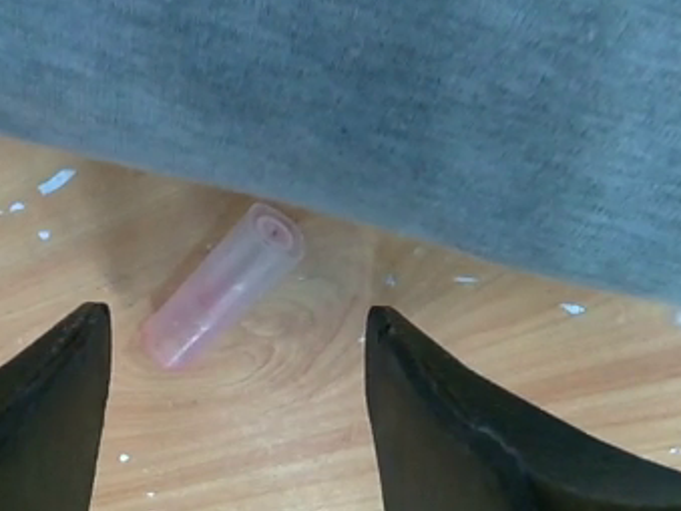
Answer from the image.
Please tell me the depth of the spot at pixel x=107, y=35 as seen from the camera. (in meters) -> 0.089
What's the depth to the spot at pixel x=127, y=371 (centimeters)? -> 17.0
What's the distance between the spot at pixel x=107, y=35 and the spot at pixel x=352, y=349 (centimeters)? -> 9.2
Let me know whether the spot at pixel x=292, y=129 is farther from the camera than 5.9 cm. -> yes
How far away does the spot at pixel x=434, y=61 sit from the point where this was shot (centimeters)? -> 9.0
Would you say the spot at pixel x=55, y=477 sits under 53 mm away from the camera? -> no
